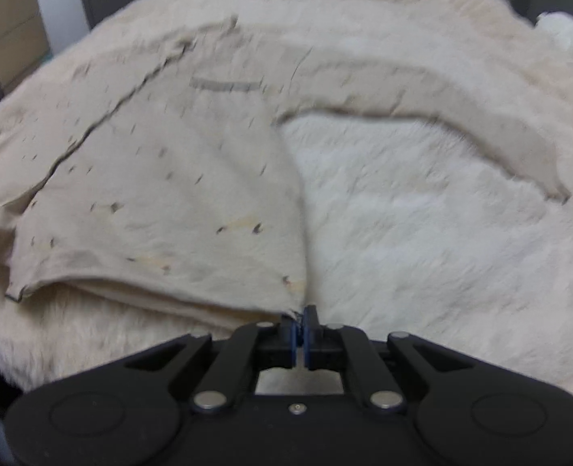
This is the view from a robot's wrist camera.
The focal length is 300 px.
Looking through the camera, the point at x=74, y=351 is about 17.1 cm away.
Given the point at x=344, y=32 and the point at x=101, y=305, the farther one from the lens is the point at x=344, y=32.
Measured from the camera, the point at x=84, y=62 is 57.1 cm away.
